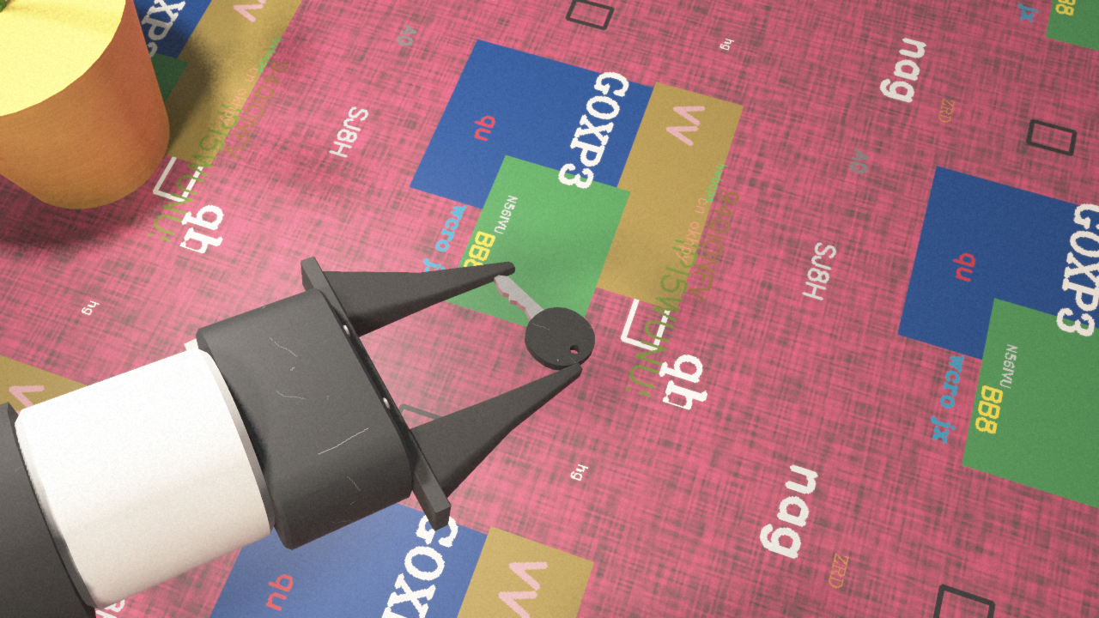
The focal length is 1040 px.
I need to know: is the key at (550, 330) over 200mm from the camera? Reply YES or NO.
YES
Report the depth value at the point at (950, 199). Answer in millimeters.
It's roughly 645mm from the lens.
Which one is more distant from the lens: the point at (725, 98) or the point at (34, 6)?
The point at (725, 98), by depth.
